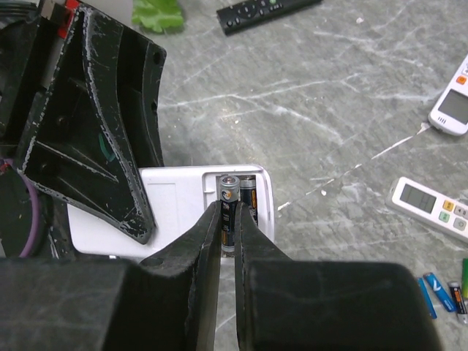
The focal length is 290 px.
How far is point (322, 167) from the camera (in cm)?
36.1
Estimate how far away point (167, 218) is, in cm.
16.1
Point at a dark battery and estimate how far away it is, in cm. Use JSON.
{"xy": [247, 183], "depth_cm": 14.7}
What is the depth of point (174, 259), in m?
0.077
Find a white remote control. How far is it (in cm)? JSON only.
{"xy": [429, 206], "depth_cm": 32.7}
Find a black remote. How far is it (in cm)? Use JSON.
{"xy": [239, 16], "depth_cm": 40.3}
